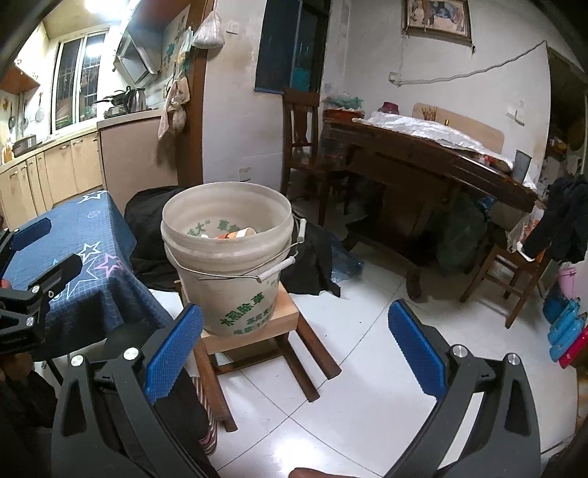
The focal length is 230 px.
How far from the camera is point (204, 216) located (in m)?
0.494

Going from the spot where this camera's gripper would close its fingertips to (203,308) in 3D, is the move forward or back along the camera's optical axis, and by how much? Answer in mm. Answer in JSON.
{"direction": "forward", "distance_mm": 262}

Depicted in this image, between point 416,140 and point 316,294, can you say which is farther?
point 316,294

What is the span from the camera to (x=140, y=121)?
3.079 feet

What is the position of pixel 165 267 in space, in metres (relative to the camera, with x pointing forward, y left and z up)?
(0.984, 0.645, -0.124)

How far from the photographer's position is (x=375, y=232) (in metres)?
1.170

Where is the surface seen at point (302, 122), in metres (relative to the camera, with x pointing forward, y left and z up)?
(1.516, -0.048, 0.893)

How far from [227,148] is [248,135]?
171 mm

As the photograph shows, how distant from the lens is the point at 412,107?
134.8 cm

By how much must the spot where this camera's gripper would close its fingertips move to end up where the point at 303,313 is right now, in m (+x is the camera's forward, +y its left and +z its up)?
(0.783, -0.032, -0.257)

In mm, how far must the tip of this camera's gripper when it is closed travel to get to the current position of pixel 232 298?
270

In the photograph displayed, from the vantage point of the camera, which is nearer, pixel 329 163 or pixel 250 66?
pixel 250 66

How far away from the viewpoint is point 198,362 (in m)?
0.461

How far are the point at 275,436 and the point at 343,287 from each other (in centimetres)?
74.5

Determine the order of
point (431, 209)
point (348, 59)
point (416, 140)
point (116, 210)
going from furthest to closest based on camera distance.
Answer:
point (348, 59)
point (431, 209)
point (116, 210)
point (416, 140)

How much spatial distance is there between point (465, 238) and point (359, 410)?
105.9cm

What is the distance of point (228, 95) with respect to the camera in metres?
1.045

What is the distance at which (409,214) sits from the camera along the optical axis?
1.026m

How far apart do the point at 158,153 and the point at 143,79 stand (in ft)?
3.747

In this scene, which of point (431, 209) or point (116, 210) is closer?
point (116, 210)

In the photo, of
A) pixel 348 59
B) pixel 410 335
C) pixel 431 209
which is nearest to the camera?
pixel 410 335

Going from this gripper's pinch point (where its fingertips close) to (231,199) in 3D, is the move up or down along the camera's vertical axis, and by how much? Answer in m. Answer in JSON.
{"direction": "up", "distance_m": 0.137}

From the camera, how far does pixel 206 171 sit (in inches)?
47.01

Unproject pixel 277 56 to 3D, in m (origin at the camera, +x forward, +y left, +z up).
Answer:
(1.162, 0.129, 1.289)

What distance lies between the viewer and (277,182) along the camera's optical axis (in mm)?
1682

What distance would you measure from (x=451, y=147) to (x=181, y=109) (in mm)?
1334

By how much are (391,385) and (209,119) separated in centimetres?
149.3
